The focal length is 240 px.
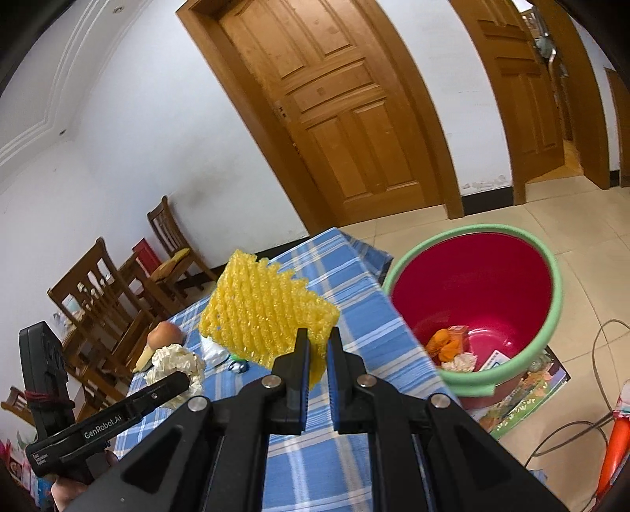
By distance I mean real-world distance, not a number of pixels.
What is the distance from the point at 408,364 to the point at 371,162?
1441 millimetres

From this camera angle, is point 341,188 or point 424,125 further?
point 341,188

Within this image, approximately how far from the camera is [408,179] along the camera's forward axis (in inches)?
54.02

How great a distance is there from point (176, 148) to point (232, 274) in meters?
1.776

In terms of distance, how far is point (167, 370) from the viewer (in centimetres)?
16.6

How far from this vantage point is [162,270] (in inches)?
64.35

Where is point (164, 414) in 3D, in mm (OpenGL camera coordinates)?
(-240, -225, -281)

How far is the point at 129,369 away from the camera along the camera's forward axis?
0.846 metres

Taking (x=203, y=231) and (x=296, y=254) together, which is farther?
(x=203, y=231)

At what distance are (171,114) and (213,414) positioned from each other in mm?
1840

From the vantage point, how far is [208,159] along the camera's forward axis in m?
1.369

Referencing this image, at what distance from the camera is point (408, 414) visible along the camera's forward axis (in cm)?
6.5

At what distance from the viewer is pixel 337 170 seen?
1487mm

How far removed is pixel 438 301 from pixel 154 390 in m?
0.434

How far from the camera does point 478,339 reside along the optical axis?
40.3 cm

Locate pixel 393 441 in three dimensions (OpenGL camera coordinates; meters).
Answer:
(0.020, -0.044, -0.049)

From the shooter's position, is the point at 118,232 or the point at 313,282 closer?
the point at 313,282

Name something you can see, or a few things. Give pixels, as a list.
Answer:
- foam net (267, 310)
- bucket (551, 306)
